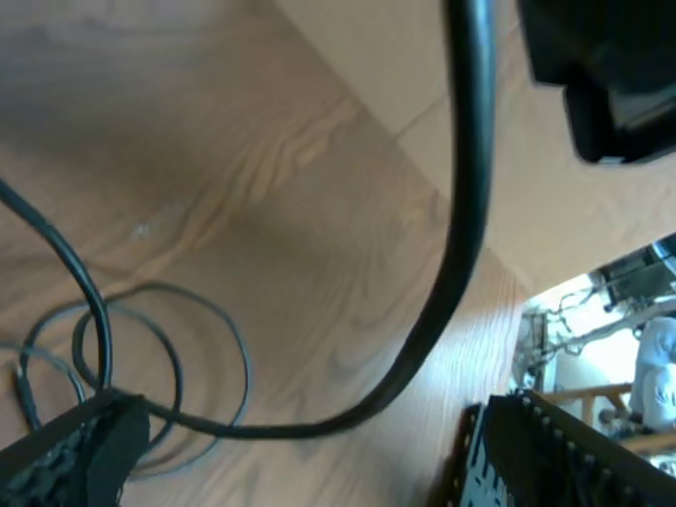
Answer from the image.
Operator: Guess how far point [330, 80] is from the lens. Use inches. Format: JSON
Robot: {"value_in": 31.8}
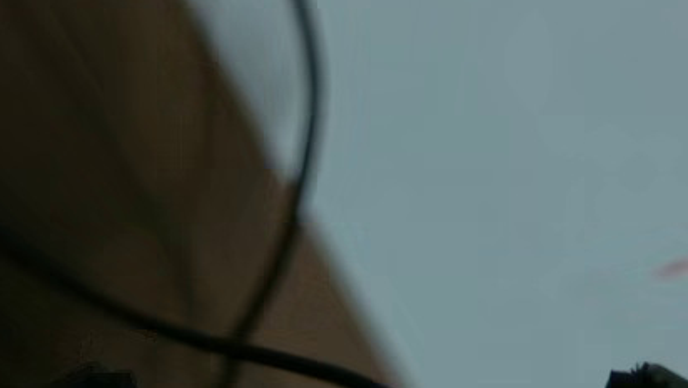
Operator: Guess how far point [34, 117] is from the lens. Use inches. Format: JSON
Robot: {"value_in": 7.9}
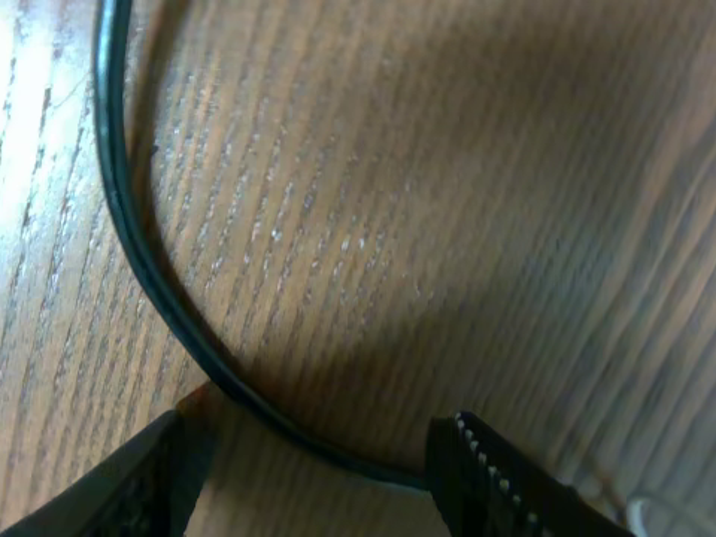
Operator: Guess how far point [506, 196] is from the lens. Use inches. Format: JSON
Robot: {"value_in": 4.0}
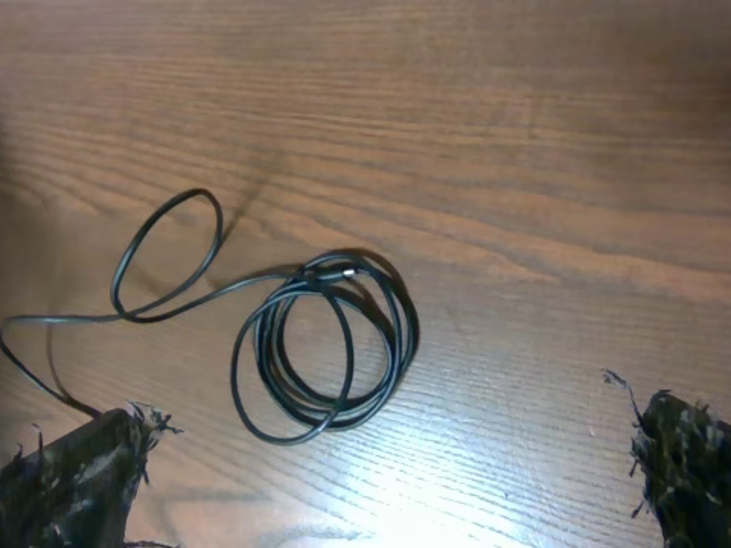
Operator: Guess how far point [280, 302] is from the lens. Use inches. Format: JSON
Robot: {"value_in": 13.8}
